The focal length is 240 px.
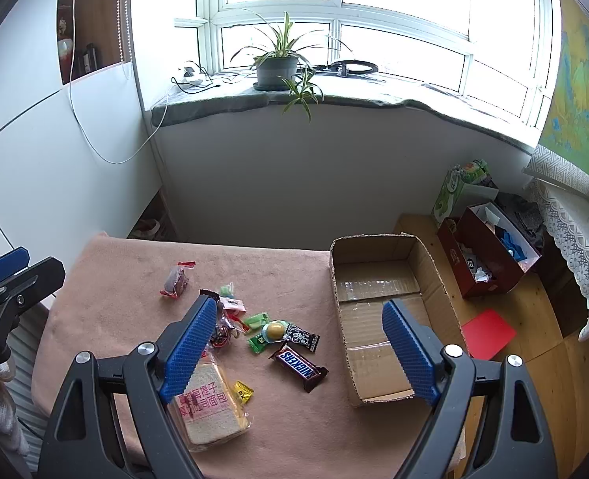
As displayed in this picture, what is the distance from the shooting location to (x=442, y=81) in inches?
43.27

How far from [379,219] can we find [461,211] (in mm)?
347

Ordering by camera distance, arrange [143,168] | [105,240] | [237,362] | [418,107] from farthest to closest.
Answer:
[143,168] > [418,107] > [105,240] > [237,362]

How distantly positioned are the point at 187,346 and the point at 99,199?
2.229 feet

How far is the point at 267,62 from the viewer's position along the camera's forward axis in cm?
59.1

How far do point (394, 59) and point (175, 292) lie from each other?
1.575 m

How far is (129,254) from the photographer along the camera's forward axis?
1.444 ft

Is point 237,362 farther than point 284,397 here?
Yes

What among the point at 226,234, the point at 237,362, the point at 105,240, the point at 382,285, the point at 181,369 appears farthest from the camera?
the point at 226,234

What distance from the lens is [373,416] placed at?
0.813 feet

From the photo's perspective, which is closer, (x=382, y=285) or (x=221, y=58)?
(x=382, y=285)

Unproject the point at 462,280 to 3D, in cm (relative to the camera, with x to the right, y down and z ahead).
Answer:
(54.4, 13.6, 64.5)

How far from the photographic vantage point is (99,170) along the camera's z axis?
1.621ft

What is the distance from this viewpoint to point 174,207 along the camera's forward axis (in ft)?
3.118

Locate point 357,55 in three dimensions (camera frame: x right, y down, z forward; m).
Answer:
(0.363, -1.064, 1.078)

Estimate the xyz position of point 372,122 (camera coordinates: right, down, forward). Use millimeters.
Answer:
(241, -363, 663)

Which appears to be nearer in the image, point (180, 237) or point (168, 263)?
point (168, 263)

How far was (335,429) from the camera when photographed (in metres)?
0.240

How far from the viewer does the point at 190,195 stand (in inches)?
35.59

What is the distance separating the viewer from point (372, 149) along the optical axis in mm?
734

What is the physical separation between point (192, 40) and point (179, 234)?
1.077 m

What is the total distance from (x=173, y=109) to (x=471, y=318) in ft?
3.800

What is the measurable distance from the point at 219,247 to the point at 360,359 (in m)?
0.325
